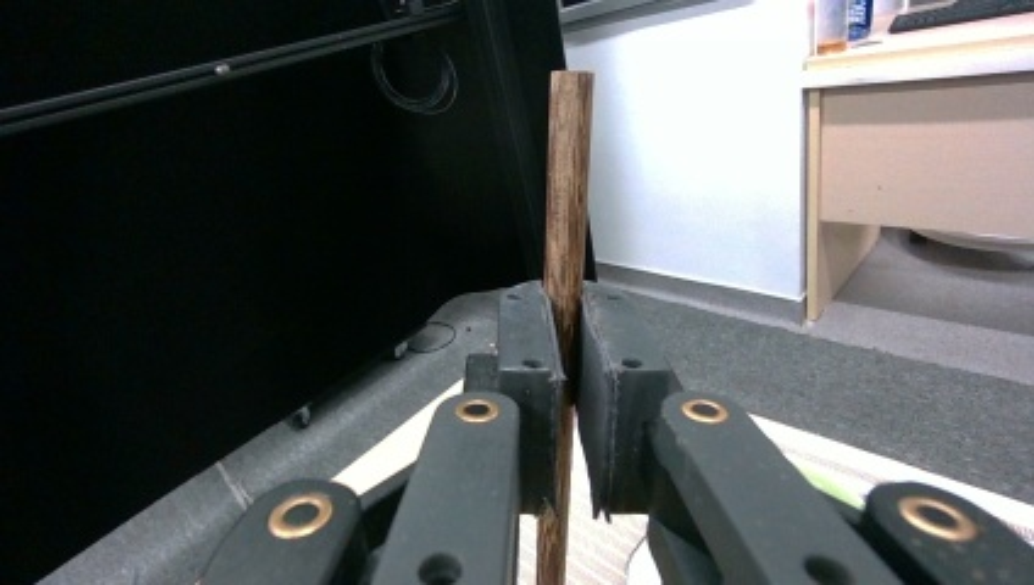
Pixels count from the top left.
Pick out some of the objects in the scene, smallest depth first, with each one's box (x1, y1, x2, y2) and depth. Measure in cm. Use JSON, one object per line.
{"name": "wooden desk", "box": [805, 15, 1034, 319], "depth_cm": 113.4}
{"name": "black panel", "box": [0, 0, 563, 583], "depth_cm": 128.1}
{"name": "white plate", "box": [915, 229, 1034, 254], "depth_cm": 152.9}
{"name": "black cable", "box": [371, 41, 458, 115], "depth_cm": 157.3}

